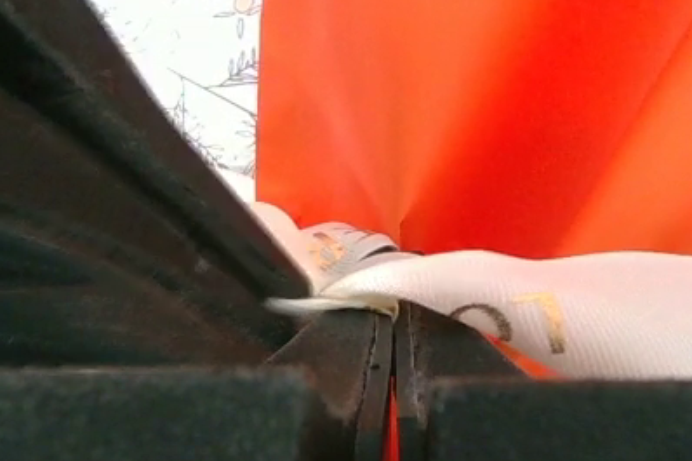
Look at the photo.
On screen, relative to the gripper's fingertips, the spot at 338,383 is lower.
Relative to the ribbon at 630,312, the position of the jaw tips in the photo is higher.
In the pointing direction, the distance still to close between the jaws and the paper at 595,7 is 2.0 inches.
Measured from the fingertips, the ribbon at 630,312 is 2.4 inches away.
